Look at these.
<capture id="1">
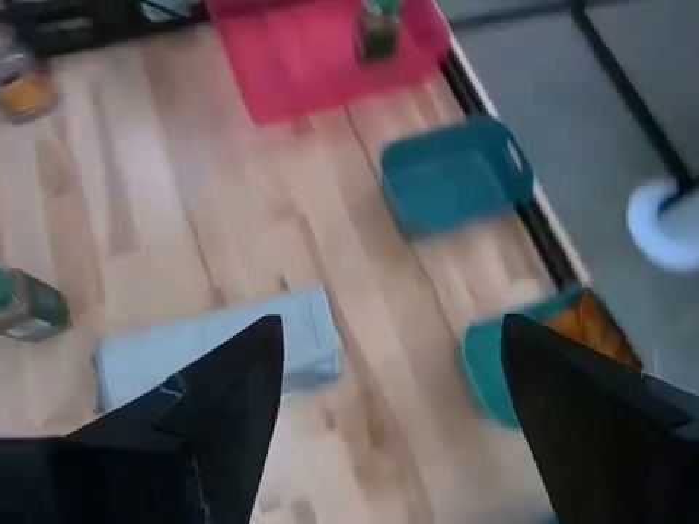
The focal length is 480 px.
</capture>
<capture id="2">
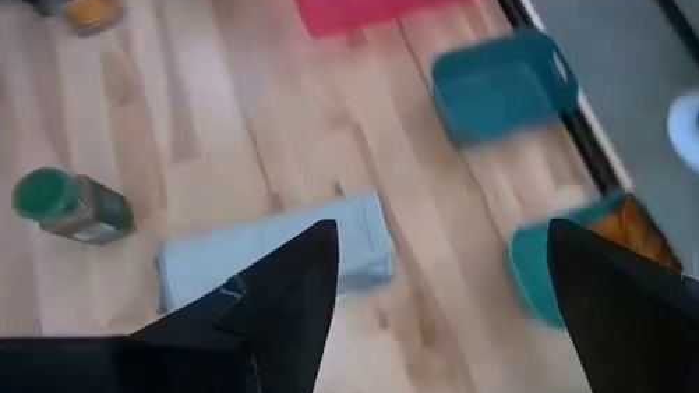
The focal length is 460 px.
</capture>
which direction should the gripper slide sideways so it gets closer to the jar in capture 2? Left.
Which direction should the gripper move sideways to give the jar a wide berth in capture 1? Right.
